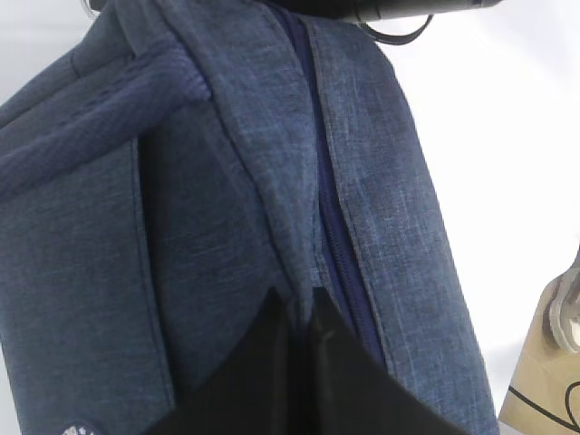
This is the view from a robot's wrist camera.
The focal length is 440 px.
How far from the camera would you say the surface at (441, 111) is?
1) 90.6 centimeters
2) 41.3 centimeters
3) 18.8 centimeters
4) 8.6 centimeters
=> 2)
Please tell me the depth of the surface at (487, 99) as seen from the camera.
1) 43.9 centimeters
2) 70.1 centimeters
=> 1)
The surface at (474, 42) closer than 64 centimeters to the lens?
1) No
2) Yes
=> 2)
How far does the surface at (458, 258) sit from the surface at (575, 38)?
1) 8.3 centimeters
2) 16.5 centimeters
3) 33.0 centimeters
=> 3)
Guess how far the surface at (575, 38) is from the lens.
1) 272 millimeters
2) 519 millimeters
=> 2)
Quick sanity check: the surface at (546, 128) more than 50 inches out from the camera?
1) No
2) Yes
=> 1)
